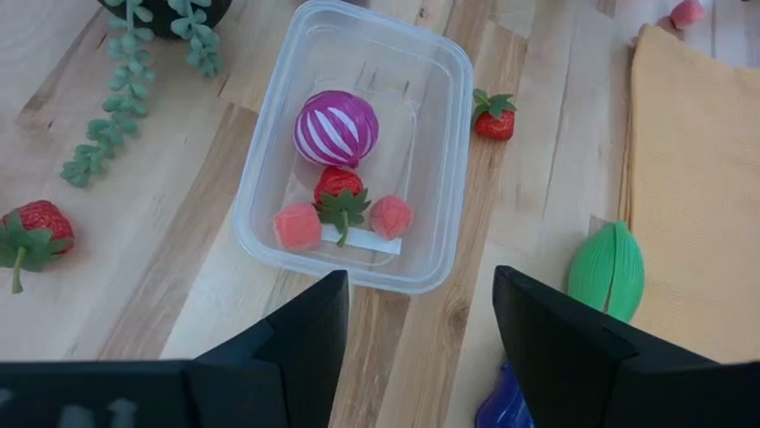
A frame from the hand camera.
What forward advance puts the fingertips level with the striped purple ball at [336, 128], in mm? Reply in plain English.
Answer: The fingertips would come level with the striped purple ball at [336, 128] after a forward move of 130 millimeters.
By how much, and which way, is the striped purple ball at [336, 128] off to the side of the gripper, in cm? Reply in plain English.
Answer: For the fingers to line up with the striped purple ball at [336, 128], the hand should shift 3.8 centimeters left.
